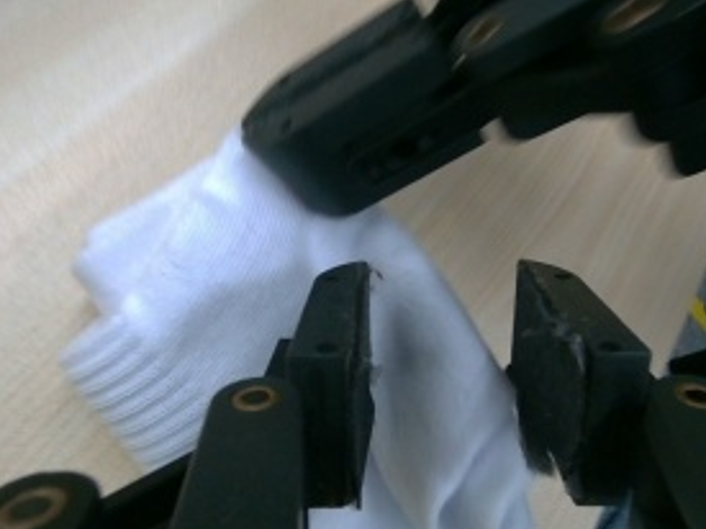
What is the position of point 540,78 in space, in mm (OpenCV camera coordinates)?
(28, -28, 80)

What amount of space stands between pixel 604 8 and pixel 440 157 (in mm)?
34

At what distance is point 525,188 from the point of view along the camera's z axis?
0.648 feet

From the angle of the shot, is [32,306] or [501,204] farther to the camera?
[501,204]

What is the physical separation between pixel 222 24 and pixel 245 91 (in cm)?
2.1

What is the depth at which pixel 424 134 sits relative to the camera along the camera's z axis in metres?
0.093

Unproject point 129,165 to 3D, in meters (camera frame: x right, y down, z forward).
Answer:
(-0.057, -0.025, 0.147)

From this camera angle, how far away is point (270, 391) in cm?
7.0

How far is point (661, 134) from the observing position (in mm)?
77

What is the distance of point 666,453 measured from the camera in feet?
0.192

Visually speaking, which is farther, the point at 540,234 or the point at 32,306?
the point at 540,234

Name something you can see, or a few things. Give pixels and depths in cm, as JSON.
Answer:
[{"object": "sock", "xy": [227, 278], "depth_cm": 11.0}]

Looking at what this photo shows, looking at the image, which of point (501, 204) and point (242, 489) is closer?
point (242, 489)

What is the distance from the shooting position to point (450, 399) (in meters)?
0.095

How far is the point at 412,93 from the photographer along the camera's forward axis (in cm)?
9.0

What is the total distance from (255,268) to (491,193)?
0.108 meters

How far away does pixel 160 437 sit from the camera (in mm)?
95

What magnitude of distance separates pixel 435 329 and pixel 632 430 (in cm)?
3.5
